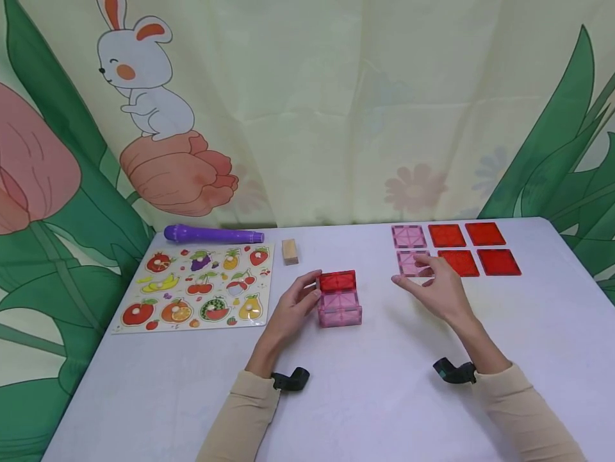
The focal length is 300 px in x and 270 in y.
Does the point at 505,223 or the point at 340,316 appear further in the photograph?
the point at 505,223

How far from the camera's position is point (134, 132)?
0.566m

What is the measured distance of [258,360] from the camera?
1.588 ft

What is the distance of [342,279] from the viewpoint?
59.8cm

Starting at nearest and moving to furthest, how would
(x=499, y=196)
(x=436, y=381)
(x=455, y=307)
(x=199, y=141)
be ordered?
1. (x=455, y=307)
2. (x=436, y=381)
3. (x=199, y=141)
4. (x=499, y=196)

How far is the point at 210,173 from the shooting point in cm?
68.4

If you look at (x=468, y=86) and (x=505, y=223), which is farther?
(x=505, y=223)

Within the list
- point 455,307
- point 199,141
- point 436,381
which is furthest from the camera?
point 199,141

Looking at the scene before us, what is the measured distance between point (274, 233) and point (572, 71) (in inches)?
26.61

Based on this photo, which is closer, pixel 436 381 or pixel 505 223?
pixel 436 381

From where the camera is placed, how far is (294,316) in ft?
1.657

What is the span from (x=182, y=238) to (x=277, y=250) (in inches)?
9.15

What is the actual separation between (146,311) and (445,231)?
2.286 ft

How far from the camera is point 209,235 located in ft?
2.463

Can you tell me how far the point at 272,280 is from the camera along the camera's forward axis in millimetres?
665

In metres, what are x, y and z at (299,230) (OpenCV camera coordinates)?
(-0.020, -0.002, 0.762)

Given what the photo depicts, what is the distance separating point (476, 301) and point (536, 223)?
0.296 meters

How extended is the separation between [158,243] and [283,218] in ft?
1.037

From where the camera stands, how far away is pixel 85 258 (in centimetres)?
63.3

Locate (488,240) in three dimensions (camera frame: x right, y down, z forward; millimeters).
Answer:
(430, 25, 676)

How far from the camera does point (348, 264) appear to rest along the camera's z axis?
0.674 meters

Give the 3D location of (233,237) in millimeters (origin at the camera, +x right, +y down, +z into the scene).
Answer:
(-177, 17, 742)

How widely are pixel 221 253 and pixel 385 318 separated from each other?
40.7cm
